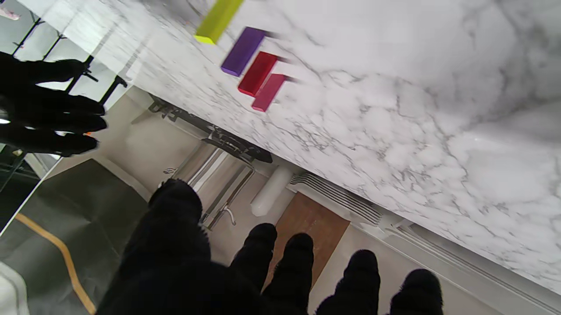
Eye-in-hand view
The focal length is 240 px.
Estimate depth: the spot at (545, 123). Answer in mm.
=> 132 millimeters
How far do you reckon the spot at (536, 13) is from the spot at (545, 123)? Answer in mm.
=> 74 millimeters
The spot at (411, 54) or the spot at (499, 24): which one is nearer the camera?
=> the spot at (499, 24)
From the camera, how far is the spot at (536, 13)? Answer in mm.
=> 91 millimeters
how far is it the spot at (312, 53) to the spot at (421, 75)
Answer in mm.
=> 81 millimeters
Okay, the spot at (343, 38) versus the spot at (312, 53): which one's closer to the camera?
=> the spot at (343, 38)
Depth of the spot at (421, 75) from the viewer? Answer in mm.
=> 151 millimeters
